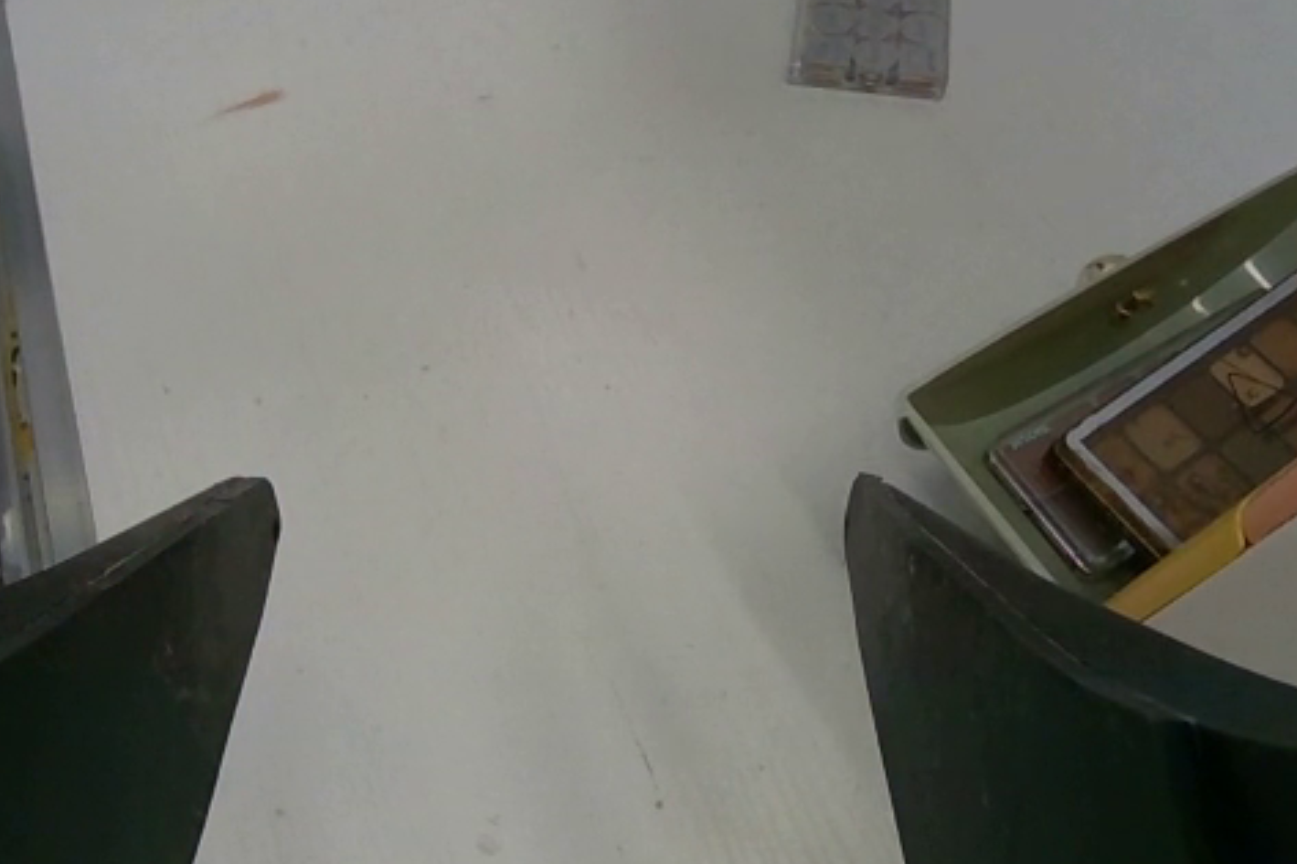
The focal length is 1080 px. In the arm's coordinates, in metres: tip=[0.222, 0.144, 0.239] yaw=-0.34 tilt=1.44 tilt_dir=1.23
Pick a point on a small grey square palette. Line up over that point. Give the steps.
Small grey square palette: pixel (867, 31)
Going straight down, the gripper lands at: (590, 813)
Error right in the image ≈ 0.124 m
Error up in the image ≈ 0.332 m
Image right, in the arm's axes = (cos(yaw), sin(yaw)) = (cos(-0.34), sin(-0.34)) = (0.943, -0.333)
Image up, in the arm's axes = (-sin(yaw), cos(yaw)) = (0.333, 0.943)
Move = error right × image right + error up × image up = 0.124 × (0.943, -0.333) + 0.332 × (0.333, 0.943) = (0.227, 0.272) m
New position = tip + move = (0.222, 0.144) + (0.227, 0.272) = (0.449, 0.416) m
Length of the move = √(0.227² + 0.272²) = 0.354 m
Lined up already (within 0.02 m)? 0.354 ≥ 0.02, so no
